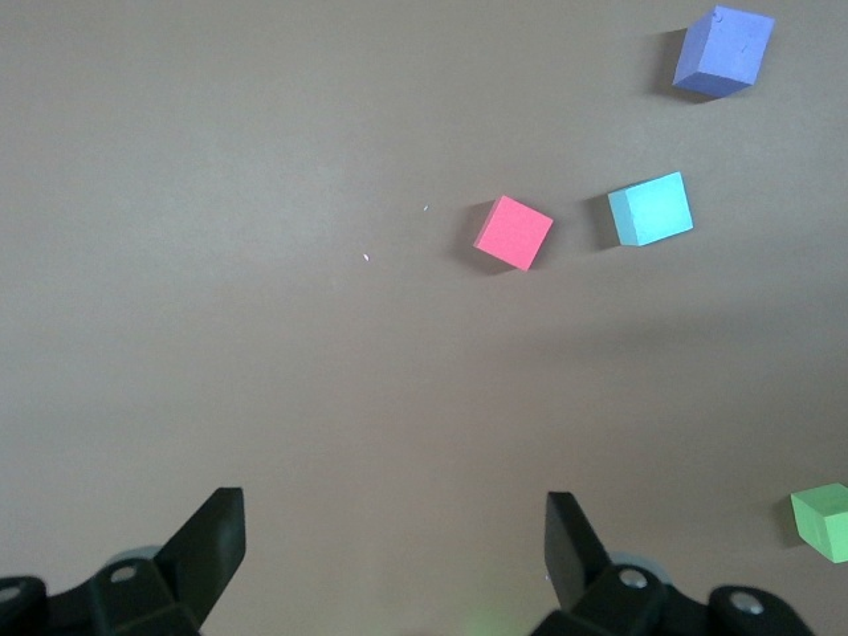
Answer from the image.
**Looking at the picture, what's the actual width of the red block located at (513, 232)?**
Approx. 62 millimetres

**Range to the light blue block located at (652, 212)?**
Approx. 538 millimetres

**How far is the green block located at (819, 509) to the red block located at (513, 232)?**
Approx. 508 millimetres

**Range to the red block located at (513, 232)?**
Approx. 541 millimetres

